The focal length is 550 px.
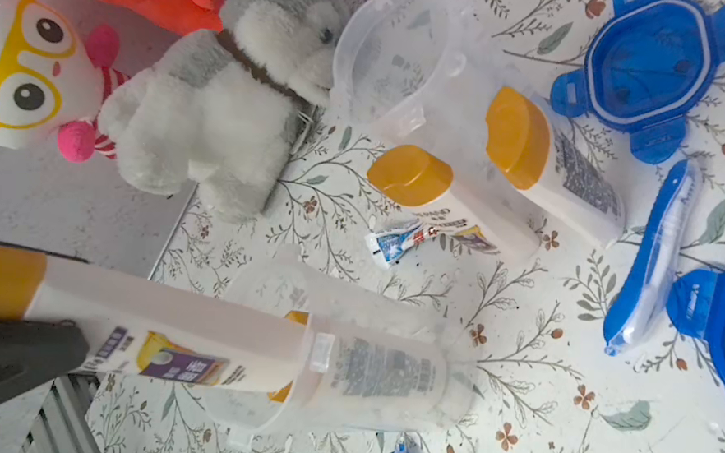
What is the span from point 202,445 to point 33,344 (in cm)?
36.5

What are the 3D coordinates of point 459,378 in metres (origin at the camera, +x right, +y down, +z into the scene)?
(0.061, 0.087, 0.335)

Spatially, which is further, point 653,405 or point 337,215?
point 337,215

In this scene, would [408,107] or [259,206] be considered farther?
[259,206]

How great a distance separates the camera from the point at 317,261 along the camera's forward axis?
1.637 ft

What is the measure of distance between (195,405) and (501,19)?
16.60 inches

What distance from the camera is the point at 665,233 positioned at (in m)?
0.270

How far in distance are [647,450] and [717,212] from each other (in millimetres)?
126

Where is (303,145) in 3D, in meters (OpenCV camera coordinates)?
(-0.049, -0.073, 0.566)

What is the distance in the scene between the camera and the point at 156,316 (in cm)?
22.6

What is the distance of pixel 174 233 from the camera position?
70.0 cm

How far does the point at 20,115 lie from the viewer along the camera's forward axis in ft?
1.864

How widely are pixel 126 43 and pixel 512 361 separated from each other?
1.697 ft

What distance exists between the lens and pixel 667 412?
0.256m

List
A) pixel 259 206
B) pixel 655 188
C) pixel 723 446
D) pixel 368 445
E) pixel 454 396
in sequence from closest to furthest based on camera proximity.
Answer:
pixel 723 446 < pixel 655 188 < pixel 454 396 < pixel 368 445 < pixel 259 206

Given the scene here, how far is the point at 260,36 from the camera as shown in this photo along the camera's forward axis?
0.501 meters

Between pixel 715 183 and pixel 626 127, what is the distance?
6.4 cm

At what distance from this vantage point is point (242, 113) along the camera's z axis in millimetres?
522

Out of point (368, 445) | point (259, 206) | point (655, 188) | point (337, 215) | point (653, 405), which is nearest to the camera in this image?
point (653, 405)

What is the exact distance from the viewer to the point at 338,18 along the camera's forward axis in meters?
0.518

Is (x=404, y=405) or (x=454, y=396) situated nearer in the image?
(x=404, y=405)

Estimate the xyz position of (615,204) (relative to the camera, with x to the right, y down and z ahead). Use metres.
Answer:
(0.143, -0.012, 0.288)

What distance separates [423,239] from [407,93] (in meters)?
0.147
